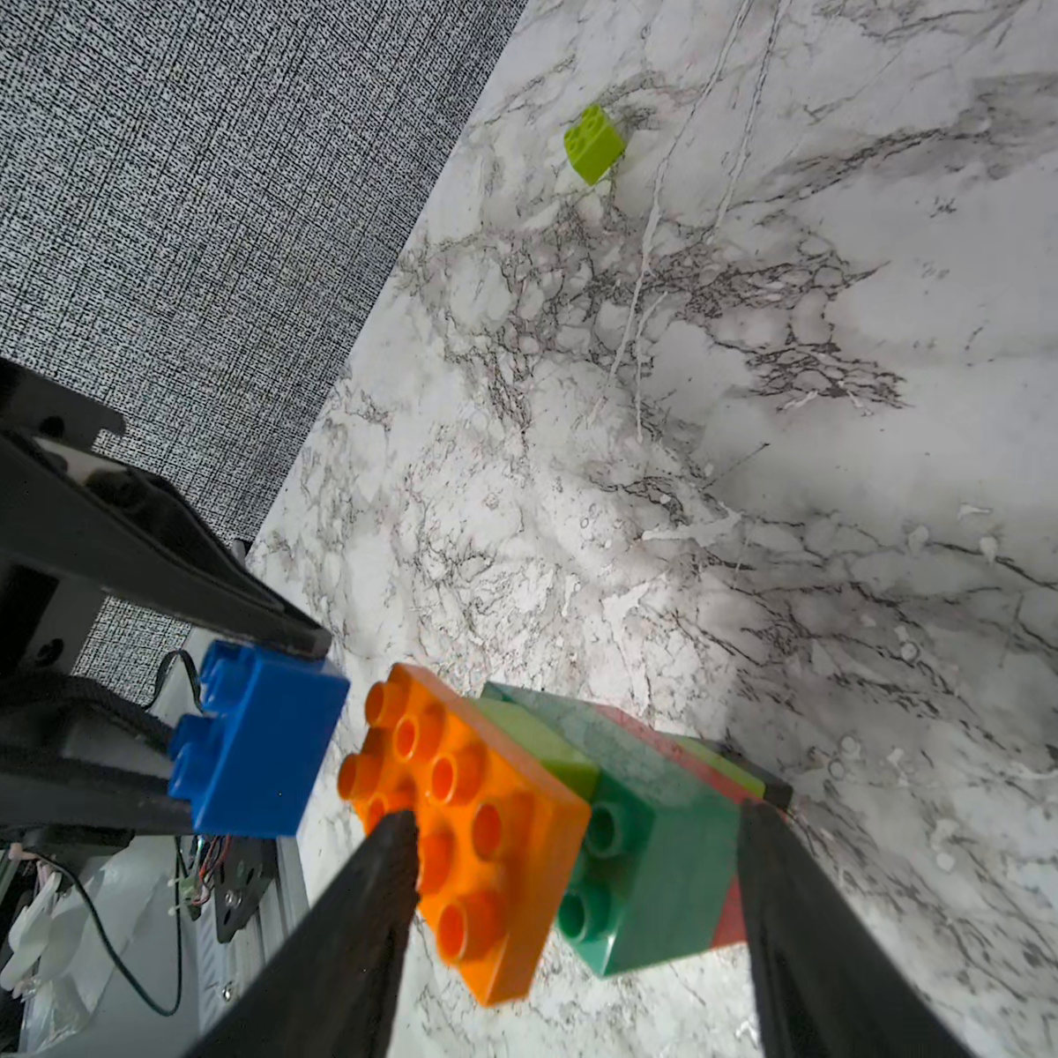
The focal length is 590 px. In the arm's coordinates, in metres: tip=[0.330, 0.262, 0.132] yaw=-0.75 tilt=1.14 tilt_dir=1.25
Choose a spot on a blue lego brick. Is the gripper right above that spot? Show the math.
Blue lego brick: at (249, 751)
Going straight down, the gripper lands at: (855, 860)
Offset right in the picture ≈ -0.059 m
Offset up in the picture ≈ 0.016 m
Picture right, in the arm's axes = (cos(yaw), sin(yaw)) = (cos(-0.75), sin(-0.75)) = (0.732, -0.682)
Picture up, in the arm's axes = (-sin(yaw), cos(yaw)) = (0.682, 0.732)
Move = offset right × picture right + offset up × picture up = -0.059 × (0.732, -0.682) + 0.016 × (0.682, 0.732) = (-0.032, 0.052) m
New position = tip + move = (0.330, 0.262) + (-0.032, 0.052) = (0.298, 0.314) m
Distance to move = √((-0.032)² + 0.052²) = 0.061 m
Lined up (within 0.02 m)? 0.061 ≥ 0.02, so no
